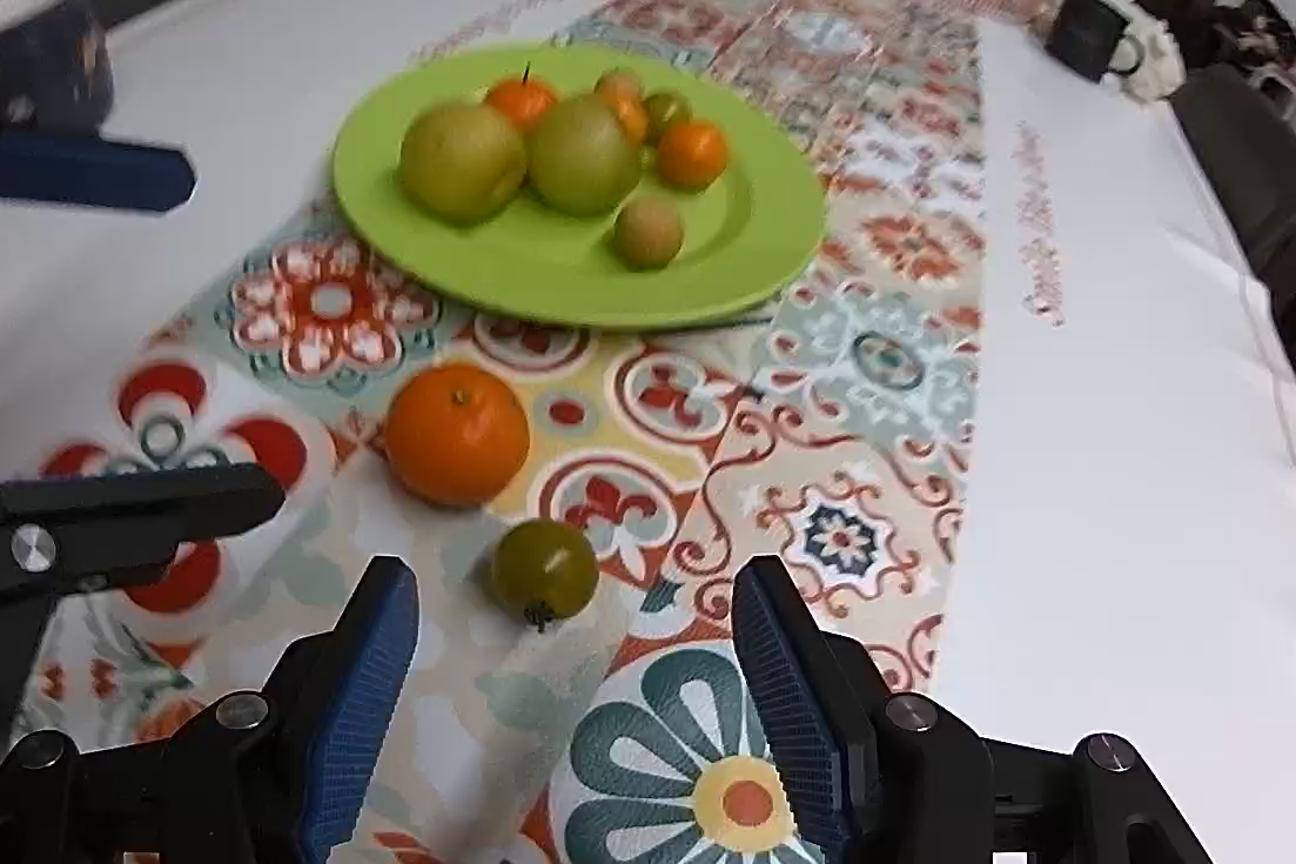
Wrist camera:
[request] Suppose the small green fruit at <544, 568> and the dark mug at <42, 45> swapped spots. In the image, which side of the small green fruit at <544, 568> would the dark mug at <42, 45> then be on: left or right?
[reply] right
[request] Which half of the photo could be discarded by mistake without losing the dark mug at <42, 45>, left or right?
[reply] right
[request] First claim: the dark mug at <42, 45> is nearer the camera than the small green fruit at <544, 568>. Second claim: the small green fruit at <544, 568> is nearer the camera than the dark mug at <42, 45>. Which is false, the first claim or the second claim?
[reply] the first claim
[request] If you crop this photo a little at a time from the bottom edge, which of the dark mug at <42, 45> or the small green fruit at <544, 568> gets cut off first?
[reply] the small green fruit
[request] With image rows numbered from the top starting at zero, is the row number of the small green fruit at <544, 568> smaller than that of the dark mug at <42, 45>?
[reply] no
